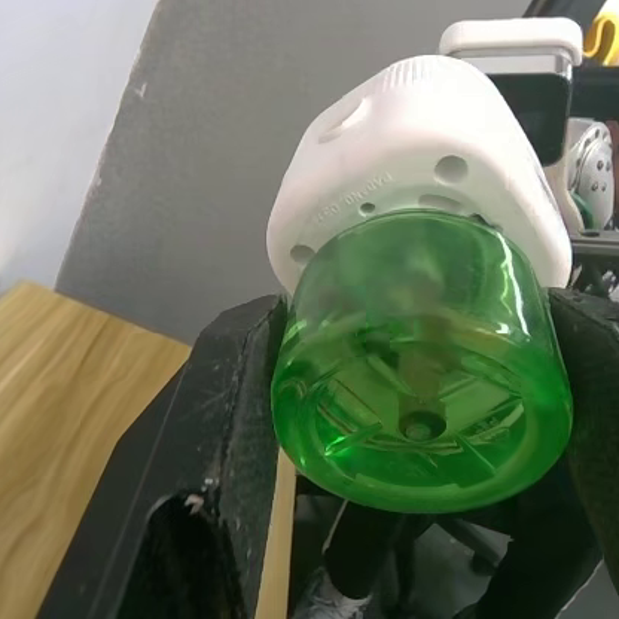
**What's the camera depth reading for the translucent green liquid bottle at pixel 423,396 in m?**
0.085 m

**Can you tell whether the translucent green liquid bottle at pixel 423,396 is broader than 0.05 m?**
nope

